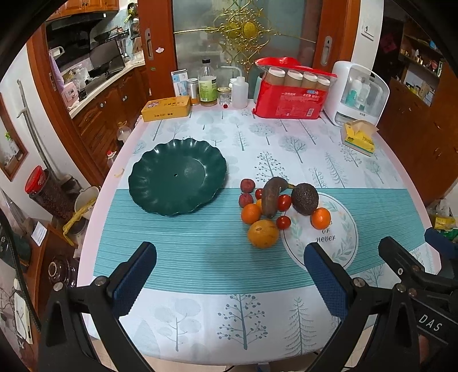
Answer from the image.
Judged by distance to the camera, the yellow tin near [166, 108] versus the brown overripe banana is farther.
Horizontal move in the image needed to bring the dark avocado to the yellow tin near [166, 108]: left.
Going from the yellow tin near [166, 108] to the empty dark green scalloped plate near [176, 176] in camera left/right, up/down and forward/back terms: 9.9 centimetres to the right, 26.8 centimetres down and 14.7 centimetres back.
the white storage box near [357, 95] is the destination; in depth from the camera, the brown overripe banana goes farther
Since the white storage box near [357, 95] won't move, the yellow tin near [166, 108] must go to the right in the image to meet it.
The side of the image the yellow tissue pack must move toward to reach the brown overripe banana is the left.
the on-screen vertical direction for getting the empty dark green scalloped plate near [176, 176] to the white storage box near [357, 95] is up
